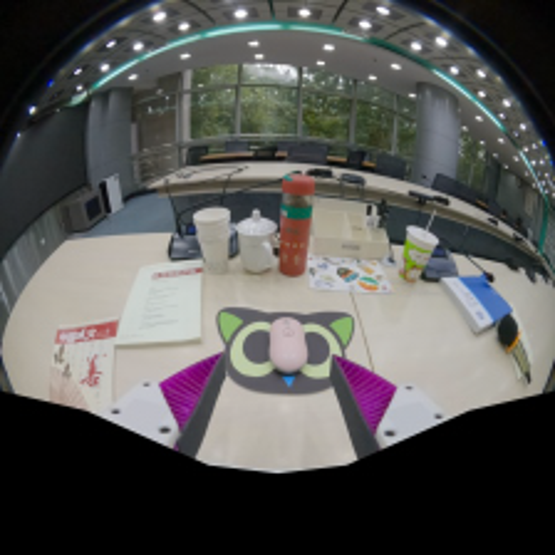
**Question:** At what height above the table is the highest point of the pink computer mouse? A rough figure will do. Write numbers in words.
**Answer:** Thirty-five millimetres.

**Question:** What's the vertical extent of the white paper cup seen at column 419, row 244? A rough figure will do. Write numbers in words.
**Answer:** One hundred thirty-two millimetres.

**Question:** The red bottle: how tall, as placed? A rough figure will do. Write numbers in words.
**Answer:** Two hundred fifteen millimetres.

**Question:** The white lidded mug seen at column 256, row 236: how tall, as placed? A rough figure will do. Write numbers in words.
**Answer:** One hundred thirteen millimetres.

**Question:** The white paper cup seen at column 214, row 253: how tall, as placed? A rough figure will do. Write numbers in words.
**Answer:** Eighty-three millimetres.

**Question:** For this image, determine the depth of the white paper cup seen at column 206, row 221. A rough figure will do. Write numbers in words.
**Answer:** Four hundred thirteen millimetres.

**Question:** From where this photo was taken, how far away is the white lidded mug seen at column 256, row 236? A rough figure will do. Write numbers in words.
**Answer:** Four hundred thirty-three millimetres.

